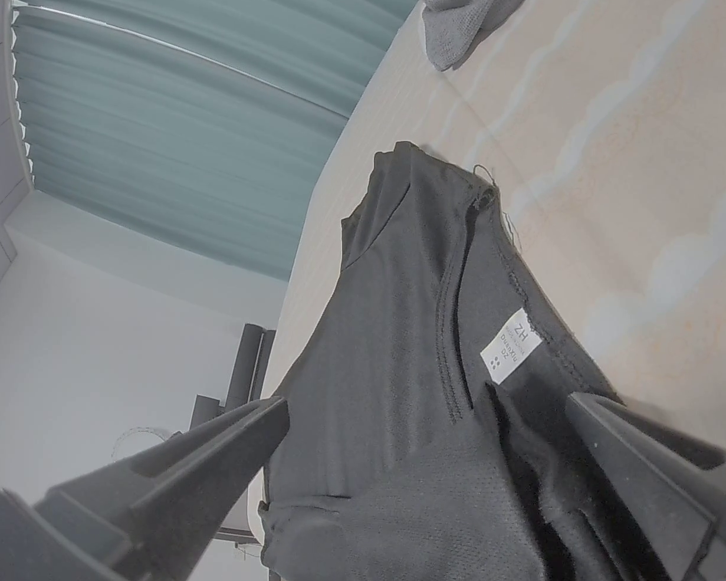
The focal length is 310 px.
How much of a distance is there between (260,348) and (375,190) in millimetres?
2279

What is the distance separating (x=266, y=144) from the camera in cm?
169.9

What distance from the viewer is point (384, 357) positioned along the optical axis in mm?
226

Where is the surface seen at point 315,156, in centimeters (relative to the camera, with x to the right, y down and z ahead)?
(-30.6, -79.3, 173.8)

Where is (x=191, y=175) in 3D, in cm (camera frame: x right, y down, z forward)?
(-119.1, -73.5, 189.0)

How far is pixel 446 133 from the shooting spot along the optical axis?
0.239 m

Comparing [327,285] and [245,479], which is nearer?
[245,479]

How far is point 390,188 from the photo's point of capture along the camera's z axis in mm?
316

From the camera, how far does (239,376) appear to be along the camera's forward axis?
224.7 cm

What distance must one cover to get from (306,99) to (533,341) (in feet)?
5.723

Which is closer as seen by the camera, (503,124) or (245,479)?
(245,479)

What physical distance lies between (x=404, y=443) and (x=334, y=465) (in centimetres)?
12.8

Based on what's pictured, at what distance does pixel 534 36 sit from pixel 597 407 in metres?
0.231

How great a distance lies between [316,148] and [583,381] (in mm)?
1860

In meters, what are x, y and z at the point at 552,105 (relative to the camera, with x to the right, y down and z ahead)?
(0.099, -0.098, 0.125)

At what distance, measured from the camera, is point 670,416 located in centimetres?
5.6

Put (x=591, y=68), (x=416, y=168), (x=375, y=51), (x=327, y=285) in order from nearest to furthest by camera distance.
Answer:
(x=591, y=68) → (x=416, y=168) → (x=327, y=285) → (x=375, y=51)

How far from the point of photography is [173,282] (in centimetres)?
233.9

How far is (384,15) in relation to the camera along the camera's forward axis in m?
1.090

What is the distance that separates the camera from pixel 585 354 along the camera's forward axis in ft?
0.287

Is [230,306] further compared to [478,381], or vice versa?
[230,306]

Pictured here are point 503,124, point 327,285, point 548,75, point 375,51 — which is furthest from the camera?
point 375,51

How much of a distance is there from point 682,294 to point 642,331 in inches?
0.67
